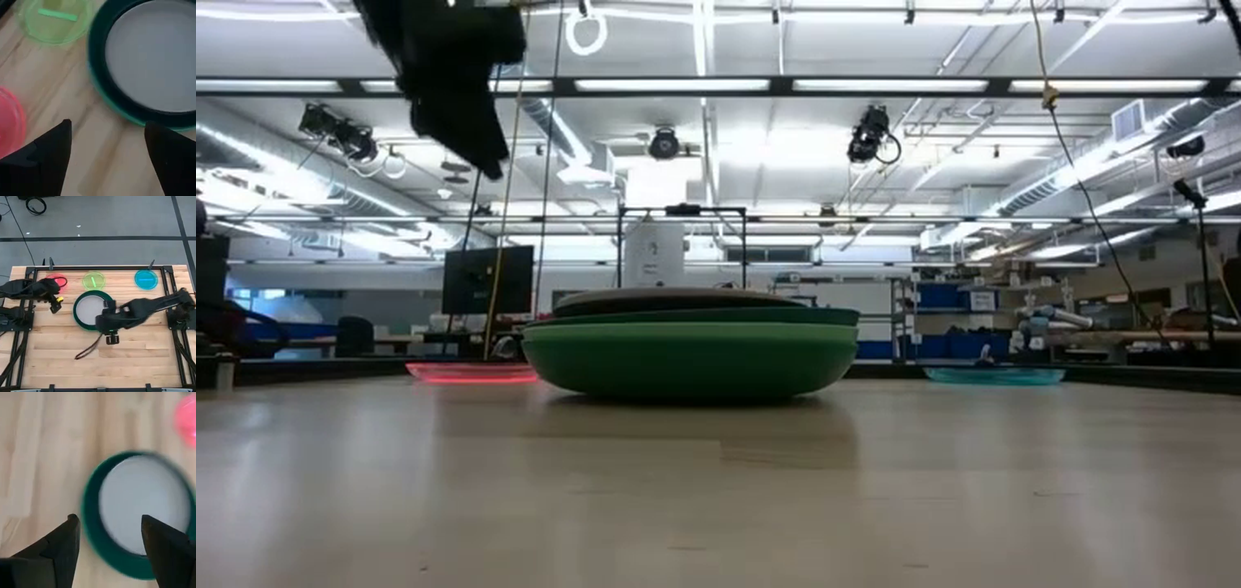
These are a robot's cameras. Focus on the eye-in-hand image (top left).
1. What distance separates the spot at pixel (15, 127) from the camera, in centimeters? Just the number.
28.3
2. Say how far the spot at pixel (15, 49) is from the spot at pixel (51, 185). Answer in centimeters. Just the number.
31.0
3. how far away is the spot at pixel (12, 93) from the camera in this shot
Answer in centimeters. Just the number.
29.8
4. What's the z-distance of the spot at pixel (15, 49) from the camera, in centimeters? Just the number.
32.0
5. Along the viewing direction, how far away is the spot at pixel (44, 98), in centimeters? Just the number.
29.8
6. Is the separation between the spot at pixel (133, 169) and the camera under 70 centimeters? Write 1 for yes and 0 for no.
1
